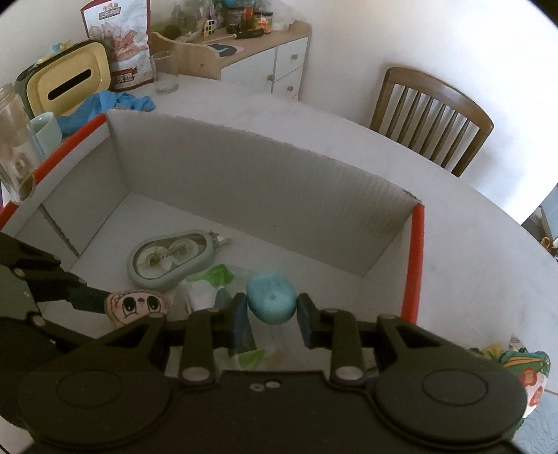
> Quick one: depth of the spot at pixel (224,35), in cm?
~52.2 centimetres
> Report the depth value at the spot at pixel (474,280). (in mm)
~221 millimetres
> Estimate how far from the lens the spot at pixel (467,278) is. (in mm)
~222 millimetres
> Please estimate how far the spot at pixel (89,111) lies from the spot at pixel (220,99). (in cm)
~20.3 centimetres
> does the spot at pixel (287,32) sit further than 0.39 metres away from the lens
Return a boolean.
true
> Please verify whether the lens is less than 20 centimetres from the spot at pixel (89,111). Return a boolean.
false
